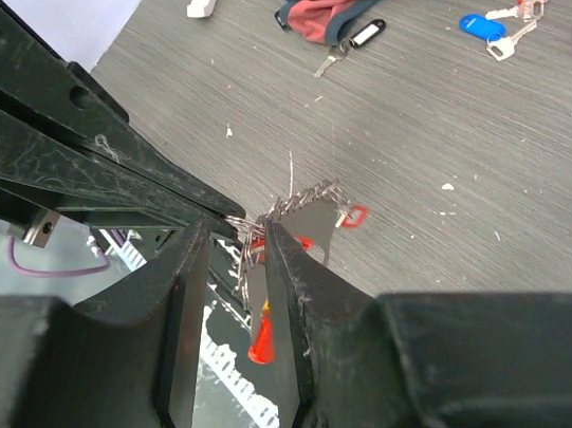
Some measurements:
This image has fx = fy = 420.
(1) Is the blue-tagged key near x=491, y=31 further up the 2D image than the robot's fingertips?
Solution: yes
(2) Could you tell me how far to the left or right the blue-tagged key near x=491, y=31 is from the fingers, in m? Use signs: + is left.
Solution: -0.267
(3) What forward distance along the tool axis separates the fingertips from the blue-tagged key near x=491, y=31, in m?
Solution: 0.321
